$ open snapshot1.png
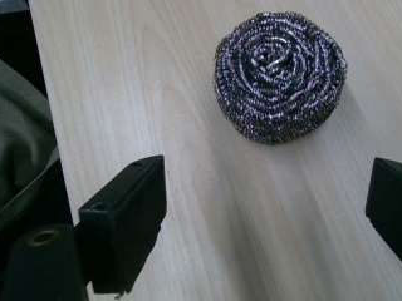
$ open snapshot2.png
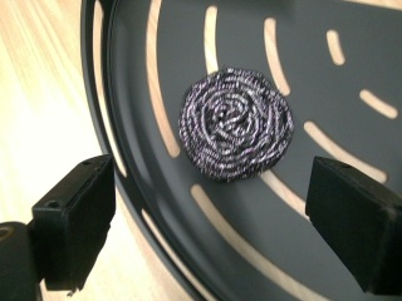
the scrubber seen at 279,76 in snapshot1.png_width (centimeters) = 6
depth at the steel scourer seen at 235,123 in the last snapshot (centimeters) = 13
